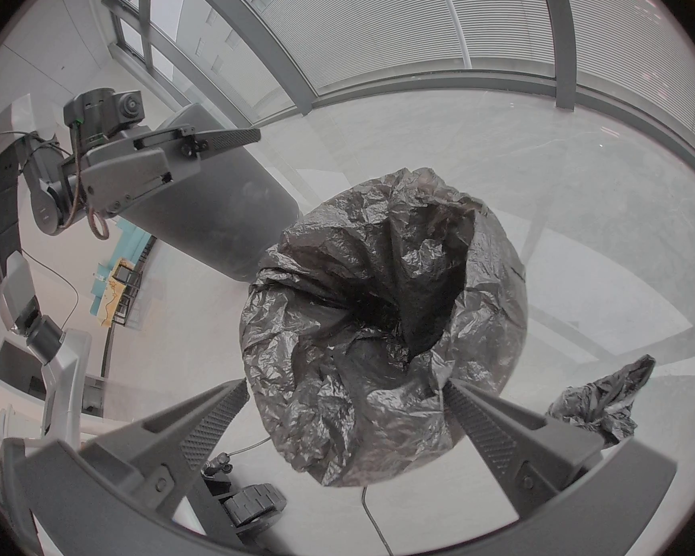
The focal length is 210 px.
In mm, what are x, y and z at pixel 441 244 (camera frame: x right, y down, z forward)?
(78, -28, 163)

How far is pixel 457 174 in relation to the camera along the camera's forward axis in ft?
1.441

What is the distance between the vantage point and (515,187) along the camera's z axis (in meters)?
0.354

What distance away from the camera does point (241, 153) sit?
1.315 feet

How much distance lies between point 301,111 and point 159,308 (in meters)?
1.715

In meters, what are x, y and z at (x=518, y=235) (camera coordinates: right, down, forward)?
(0.321, -0.079, 0.319)

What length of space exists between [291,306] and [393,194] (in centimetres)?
14.2

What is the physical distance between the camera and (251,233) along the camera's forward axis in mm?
459

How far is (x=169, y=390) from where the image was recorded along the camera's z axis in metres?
0.652

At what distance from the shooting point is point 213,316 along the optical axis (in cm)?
67.2

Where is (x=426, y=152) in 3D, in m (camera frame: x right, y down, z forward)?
(0.229, -0.358, 0.519)

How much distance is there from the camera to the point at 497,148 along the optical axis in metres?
0.412

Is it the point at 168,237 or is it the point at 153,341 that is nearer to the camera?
the point at 168,237

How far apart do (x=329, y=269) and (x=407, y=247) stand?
0.272ft

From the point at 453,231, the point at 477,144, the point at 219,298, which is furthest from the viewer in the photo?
the point at 219,298

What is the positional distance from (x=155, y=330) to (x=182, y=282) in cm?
42.3

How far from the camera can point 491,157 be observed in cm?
41.1

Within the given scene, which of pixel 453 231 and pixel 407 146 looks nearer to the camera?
pixel 453 231

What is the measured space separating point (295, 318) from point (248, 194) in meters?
0.365

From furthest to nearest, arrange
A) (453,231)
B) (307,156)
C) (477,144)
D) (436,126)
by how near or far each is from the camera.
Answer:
(307,156), (436,126), (477,144), (453,231)

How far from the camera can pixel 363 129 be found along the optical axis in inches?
29.19

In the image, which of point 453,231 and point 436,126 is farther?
point 436,126

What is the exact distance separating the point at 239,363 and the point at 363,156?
755 mm
